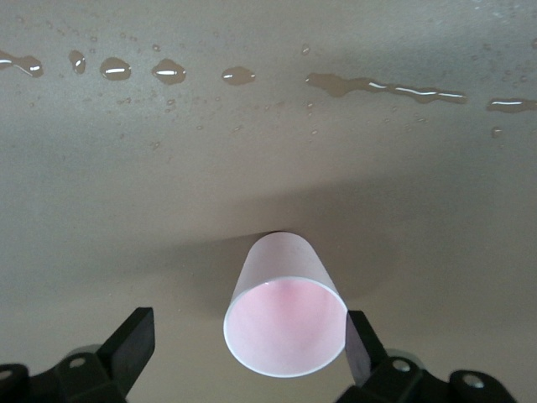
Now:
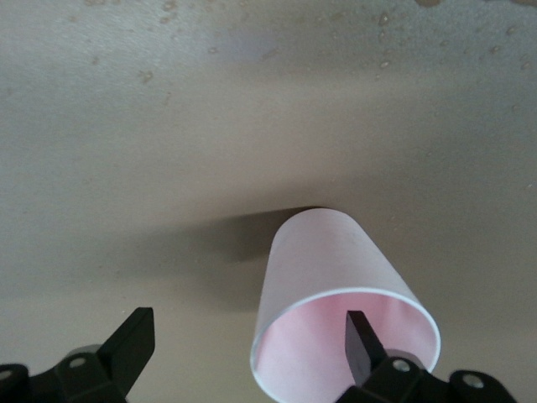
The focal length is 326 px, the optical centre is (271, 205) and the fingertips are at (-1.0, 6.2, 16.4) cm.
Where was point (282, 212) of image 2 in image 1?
[254, 236]
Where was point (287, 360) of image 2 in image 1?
[254, 339]
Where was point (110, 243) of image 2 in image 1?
[119, 259]
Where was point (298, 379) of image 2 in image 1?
[262, 354]
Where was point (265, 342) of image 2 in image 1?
[234, 323]
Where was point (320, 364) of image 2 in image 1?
[280, 345]
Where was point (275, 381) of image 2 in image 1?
[248, 356]
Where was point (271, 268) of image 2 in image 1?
[241, 275]
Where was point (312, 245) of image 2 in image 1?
[268, 256]
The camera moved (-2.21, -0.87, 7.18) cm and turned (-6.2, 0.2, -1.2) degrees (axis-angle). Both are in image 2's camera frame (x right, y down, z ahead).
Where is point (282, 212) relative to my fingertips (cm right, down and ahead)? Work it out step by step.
In image 1: (254, 236)
Lens distortion: small
Corrected for the turn = (254, 236) rotated by (6.2, -0.2, 1.2) degrees = (253, 200)
Disparity in x = 253 − 282 = -29 px
Pixels from centre = 253 − 271 = -18 px
Depth = (focal length × move right − pixels from centre × move ahead) / disparity = (326 × (-2.21) − (-18) × 7.18) / (-29) = (-720.46 − (-129.24)) / (-29) = -591.22 / (-29) = 20.4 cm
Right of the camera = (x − centre x) × depth / focal length = (282 − 271) × 20.4 / 326 = 0.7 cm
Down from the camera = (y − centre y) × depth / focal length = (212 − 205) × 20.4 / 326 = 0.4 cm
Offset = (right, down, depth) − fingertips = (0.7, 0.4, 20.4) − (-1.0, 6.2, 16.4) = (1.7, -5.8, 4.0) cm
If I closed now, would that point be between the fingertips? no
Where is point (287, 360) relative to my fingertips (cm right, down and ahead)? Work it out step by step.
In image 1: (254, 339)
Lens distortion: small
Corrected for the turn = (254, 339) rotated by (6.2, -0.2, 1.2) degrees = (251, 299)
Disparity in y = 299 − 360 = -61 px
Pixels from centre = 299 − 205 = 94 px
Depth = (focal length × move down − pixels from centre × move ahead) / disparity = (326 × (-0.87) − 94 × 7.18) / (-61) = (-283.62 − 674.92) / (-61) = -958.54 / (-61) = 15.7 cm
Right of the camera = (x − centre x) × depth / focal length = (287 − 271) × 15.7 / 326 = 0.8 cm
Down from the camera = (y − centre y) × depth / focal length = (360 − 205) × 15.7 / 326 = 7.5 cm
Offset = (right, down, depth) − fingertips = (0.8, 7.5, 15.7) − (-1.0, 6.2, 16.4) = (1.8, 1.3, -0.7) cm
If I closed now, would that point be between the fingertips? maybe
